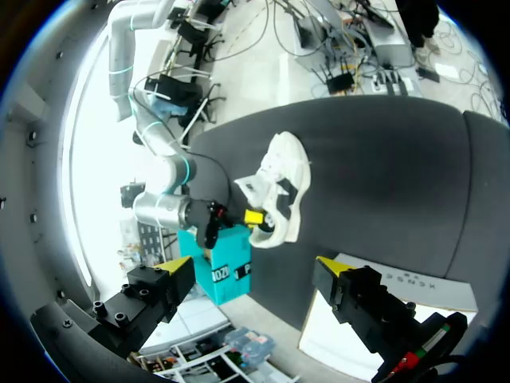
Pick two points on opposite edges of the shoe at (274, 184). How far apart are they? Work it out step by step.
True span: about 23.1 cm
Edge pixels: (267, 153), (289, 241)
Apparent span = sqrt((289 - 267)^2 + (241 - 153)^2) = 91 px
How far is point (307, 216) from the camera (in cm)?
40.5
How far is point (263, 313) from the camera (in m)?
1.764
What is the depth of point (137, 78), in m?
2.029
